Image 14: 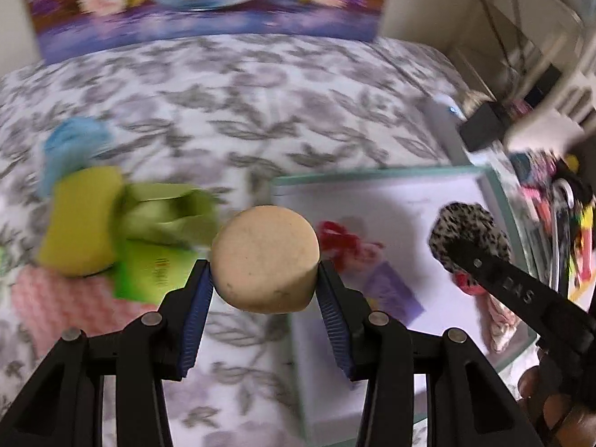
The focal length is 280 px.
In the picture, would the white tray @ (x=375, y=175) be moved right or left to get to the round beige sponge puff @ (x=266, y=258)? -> left
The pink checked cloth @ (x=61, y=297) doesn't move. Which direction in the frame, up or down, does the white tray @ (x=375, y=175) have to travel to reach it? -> down
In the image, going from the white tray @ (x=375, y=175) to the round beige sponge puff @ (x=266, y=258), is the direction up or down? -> down
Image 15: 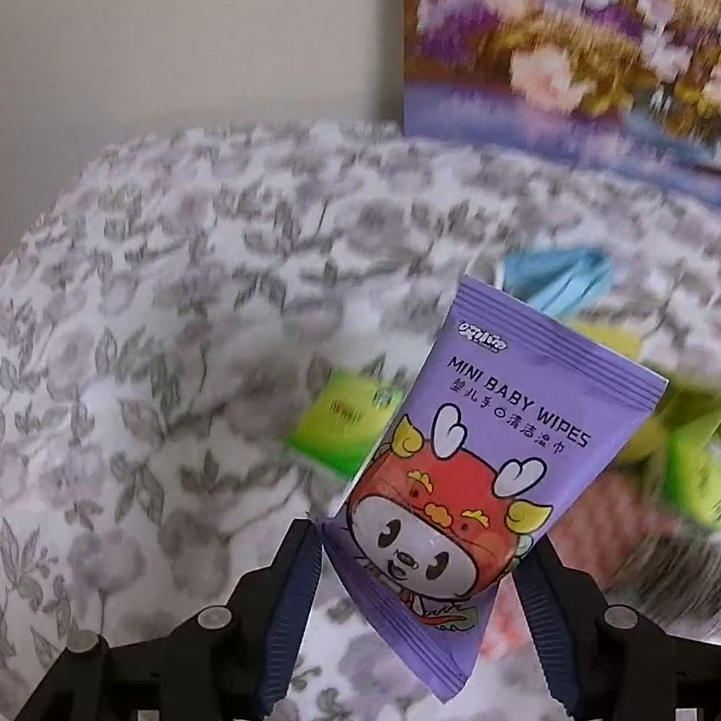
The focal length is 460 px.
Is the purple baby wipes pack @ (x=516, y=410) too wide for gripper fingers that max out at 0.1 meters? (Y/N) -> N
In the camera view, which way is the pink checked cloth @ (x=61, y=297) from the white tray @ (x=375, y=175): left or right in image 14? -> left
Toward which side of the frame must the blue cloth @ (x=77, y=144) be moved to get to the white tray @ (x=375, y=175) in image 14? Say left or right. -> right
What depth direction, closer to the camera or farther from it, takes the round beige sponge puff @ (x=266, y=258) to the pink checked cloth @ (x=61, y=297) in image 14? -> farther
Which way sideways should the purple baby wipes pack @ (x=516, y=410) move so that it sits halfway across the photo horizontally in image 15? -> left
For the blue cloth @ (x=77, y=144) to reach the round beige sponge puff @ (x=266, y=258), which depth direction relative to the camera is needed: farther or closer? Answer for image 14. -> closer
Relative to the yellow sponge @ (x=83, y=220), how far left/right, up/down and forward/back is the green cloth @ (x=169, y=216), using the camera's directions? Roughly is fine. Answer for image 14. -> right 0.08 meters, up 0.01 meters, back 0.02 meters
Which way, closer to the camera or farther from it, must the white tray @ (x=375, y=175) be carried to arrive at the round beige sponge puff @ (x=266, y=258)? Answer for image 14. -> closer
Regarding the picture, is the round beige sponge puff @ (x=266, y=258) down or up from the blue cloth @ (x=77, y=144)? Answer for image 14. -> down
